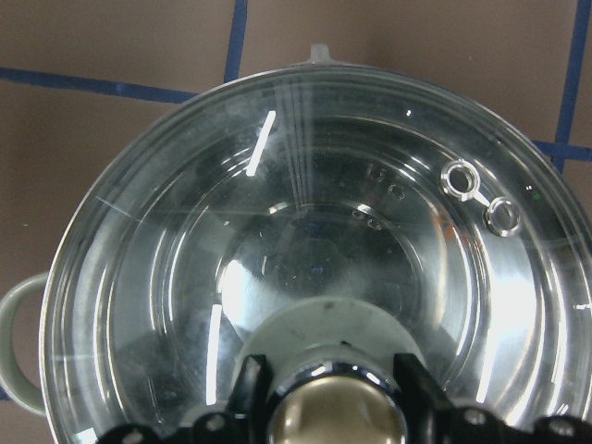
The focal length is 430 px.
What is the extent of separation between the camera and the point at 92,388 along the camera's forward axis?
0.186m

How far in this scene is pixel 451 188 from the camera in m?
0.194

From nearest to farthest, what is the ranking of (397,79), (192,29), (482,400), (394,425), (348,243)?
(394,425)
(397,79)
(482,400)
(348,243)
(192,29)

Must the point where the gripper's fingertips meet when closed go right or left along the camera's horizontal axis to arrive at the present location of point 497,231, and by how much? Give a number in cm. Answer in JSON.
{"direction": "right", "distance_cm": 7.7}

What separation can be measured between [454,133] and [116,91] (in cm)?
24.2

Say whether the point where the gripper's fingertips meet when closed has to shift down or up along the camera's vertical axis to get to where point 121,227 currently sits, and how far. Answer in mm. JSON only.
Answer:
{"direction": "up", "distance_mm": 56}

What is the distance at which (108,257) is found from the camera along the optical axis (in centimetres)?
18.2

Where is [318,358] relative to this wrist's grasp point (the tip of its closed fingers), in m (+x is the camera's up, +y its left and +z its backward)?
(0.016, 0.005, 0.027)

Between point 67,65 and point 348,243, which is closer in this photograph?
point 348,243

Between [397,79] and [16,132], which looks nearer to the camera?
[397,79]

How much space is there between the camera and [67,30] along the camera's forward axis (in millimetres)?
306

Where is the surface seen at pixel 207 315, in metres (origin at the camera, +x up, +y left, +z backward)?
(-0.060, 0.058, -0.277)

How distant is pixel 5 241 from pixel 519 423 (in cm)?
34.8

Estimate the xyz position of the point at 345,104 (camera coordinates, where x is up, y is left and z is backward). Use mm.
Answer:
(49, -20, -180)

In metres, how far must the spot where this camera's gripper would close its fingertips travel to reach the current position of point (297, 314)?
0.026

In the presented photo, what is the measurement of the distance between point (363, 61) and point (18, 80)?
249 mm

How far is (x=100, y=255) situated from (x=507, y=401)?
194 mm

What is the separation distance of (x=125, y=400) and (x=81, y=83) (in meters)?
0.226

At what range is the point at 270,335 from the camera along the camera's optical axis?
161 millimetres

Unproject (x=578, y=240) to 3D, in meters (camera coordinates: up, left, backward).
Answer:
(-0.008, -0.115, -0.175)

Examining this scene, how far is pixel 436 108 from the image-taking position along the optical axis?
17.5 centimetres

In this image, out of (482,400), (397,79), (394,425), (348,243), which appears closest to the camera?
(394,425)

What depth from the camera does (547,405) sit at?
0.189 meters

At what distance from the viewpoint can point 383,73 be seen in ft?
0.562

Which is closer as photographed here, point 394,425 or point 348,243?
point 394,425

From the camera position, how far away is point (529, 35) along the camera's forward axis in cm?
30.3

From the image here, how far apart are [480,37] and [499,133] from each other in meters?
0.168
